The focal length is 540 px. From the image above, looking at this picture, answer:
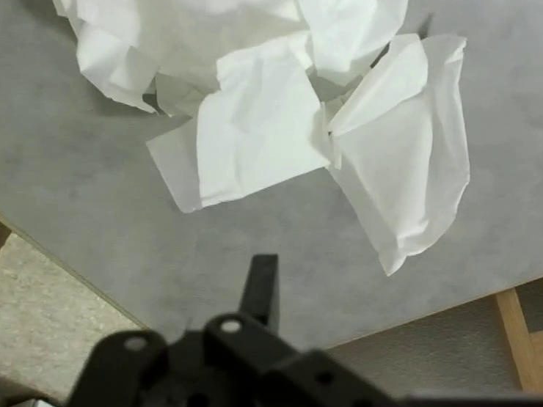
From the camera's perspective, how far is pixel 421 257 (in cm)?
57.3

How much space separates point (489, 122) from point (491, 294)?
0.271 m

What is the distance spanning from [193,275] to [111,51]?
0.306 meters

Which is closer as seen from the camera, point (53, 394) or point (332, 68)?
point (332, 68)

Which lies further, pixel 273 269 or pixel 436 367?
pixel 436 367

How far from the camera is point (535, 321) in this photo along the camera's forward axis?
0.623m

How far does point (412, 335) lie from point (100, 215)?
18.05 inches

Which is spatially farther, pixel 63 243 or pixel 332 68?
pixel 63 243

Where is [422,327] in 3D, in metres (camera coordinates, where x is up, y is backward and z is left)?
(-0.177, -0.745, -0.215)

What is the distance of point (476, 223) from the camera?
1.756 feet

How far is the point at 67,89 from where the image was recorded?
1.415 feet

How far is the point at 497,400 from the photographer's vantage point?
9.1cm

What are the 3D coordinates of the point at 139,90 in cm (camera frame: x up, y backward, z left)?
(7.2, -35.7, 8.3)

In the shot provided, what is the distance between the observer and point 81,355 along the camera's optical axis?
2197mm

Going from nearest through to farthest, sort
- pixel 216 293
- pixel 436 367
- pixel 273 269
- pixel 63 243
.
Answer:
pixel 273 269 < pixel 63 243 < pixel 216 293 < pixel 436 367

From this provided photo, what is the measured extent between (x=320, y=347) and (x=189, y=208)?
409mm

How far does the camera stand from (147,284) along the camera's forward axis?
23.57 inches

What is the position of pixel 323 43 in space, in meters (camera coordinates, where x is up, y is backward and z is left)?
(0.089, -0.301, -0.029)

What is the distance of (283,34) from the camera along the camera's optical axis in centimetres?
29.4

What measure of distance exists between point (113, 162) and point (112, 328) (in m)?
1.747

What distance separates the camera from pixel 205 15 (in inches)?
11.35

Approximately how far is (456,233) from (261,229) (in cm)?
20.2

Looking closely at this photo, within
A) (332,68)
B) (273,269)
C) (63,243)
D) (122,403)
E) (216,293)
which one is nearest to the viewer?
(122,403)
